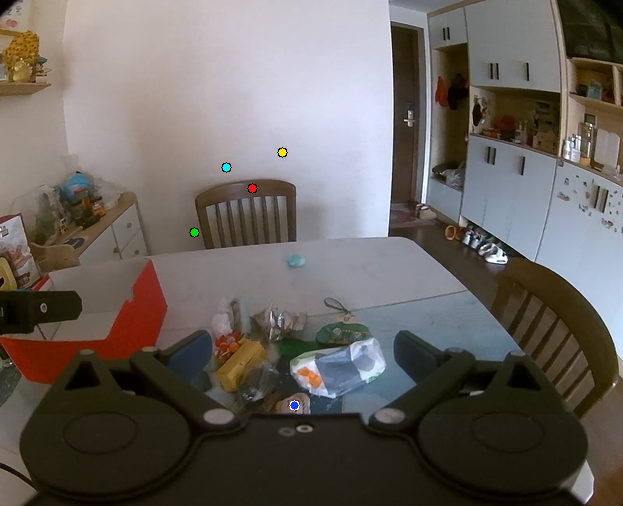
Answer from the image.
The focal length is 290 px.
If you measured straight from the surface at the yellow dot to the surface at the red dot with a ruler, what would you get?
22 cm
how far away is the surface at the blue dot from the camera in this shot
29 cm
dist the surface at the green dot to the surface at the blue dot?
121 cm
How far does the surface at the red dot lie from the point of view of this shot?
121 cm
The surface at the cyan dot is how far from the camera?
122 cm
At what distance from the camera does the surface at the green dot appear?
134 cm
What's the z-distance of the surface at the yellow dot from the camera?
124 cm
